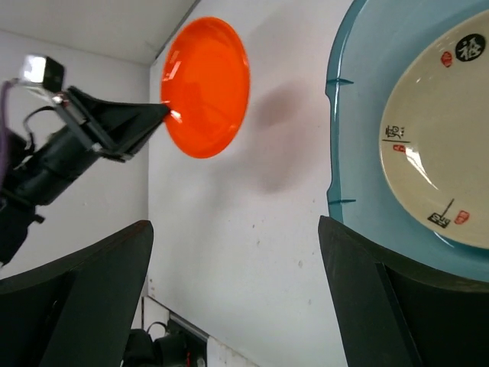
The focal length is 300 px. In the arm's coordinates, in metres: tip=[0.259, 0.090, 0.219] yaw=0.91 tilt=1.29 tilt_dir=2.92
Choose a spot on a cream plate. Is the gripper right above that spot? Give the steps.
Cream plate: at (433, 139)
Where the gripper would land: (426, 229)
Offset right in the picture ≈ 0.031 m
Offset up in the picture ≈ 0.063 m
Picture right, in the arm's axes = (cos(yaw), sin(yaw)) = (cos(0.91), sin(0.91)) = (0.614, 0.790)
Picture up, in the arm's axes = (-sin(yaw), cos(yaw)) = (-0.790, 0.614)
Move = offset right · picture right + offset up · picture up = 0.031 · (0.614, 0.790) + 0.063 · (-0.790, 0.614) = (-0.031, 0.063) m
New position = tip + move = (0.259, 0.090) + (-0.031, 0.063) = (0.228, 0.153) m
Distance to move = √((-0.031)² + 0.063²) = 0.070 m
Lined up (within 0.02 m)? 0.070 ≥ 0.02, so no
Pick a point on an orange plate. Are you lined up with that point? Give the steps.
Orange plate: at (206, 70)
Where the gripper would land: (426, 229)
Offset right in the picture ≈ -0.137 m
Offset up in the picture ≈ 0.170 m
Picture right, in the arm's axes = (cos(yaw), sin(yaw)) = (cos(0.91), sin(0.91)) = (0.614, 0.790)
Picture up, in the arm's axes = (-sin(yaw), cos(yaw)) = (-0.790, 0.614)
Move = offset right · picture right + offset up · picture up = -0.137 · (0.614, 0.790) + 0.170 · (-0.790, 0.614) = (-0.218, -0.004) m
New position = tip + move = (0.259, 0.090) + (-0.218, -0.004) = (0.041, 0.086) m
Distance to move = √((-0.218)² + (-0.004)²) = 0.218 m
Lined up (within 0.02 m)? 0.218 ≥ 0.02, so no
